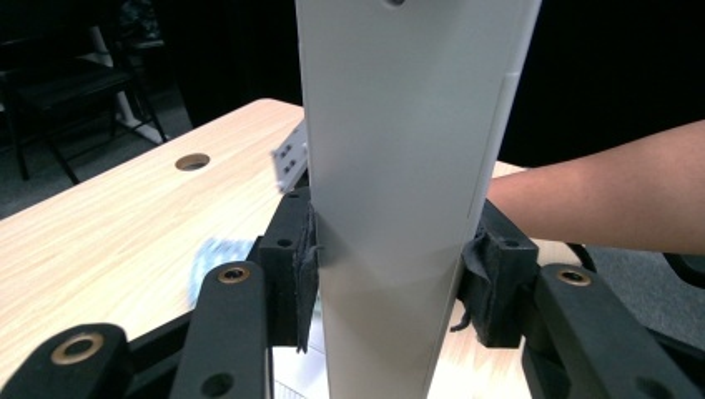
Operator: Between the surface at 92,167 and the surface at 54,62, what's the distance? (in metres) A rough figure will do. Digits only.
Robot: 0.5
Operator: Estimate the distance between the camera and the surface at 54,62. (in metres) A rough figure will do. Digits only.
Robot: 1.5
Operator: What's the camera's distance to the surface at 92,167? (in metres) A rough figure will do. Digits only.
Robot: 1.6
